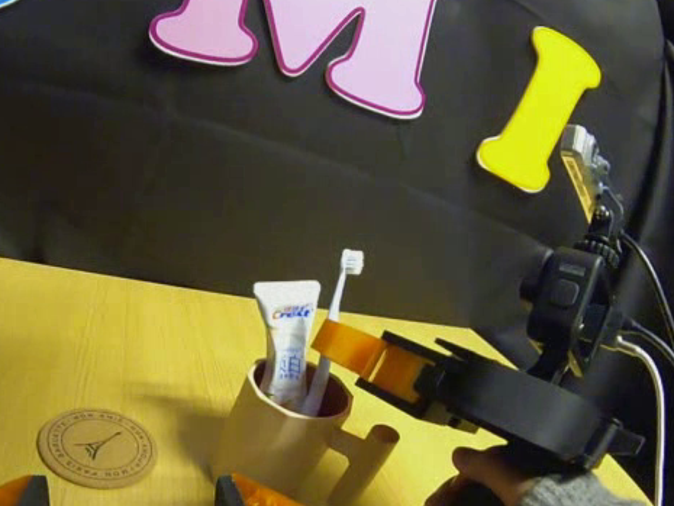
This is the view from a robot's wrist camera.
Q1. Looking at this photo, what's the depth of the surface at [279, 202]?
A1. 58.7 centimeters

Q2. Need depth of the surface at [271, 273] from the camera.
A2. 64.6 centimeters

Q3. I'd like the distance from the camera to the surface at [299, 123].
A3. 54.1 centimeters

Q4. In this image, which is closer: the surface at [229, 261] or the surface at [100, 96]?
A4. the surface at [100, 96]

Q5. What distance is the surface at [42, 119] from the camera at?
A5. 42.0 centimeters

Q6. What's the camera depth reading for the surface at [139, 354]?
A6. 42.0 centimeters

